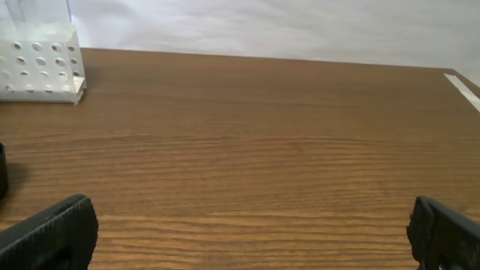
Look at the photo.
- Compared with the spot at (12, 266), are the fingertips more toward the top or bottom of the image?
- Top
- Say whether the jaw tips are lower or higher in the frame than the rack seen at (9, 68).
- Lower
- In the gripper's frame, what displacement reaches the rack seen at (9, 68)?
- Left 0.306 metres, down 0.064 metres, forward 0.301 metres
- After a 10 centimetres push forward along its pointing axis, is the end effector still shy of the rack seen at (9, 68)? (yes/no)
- Yes
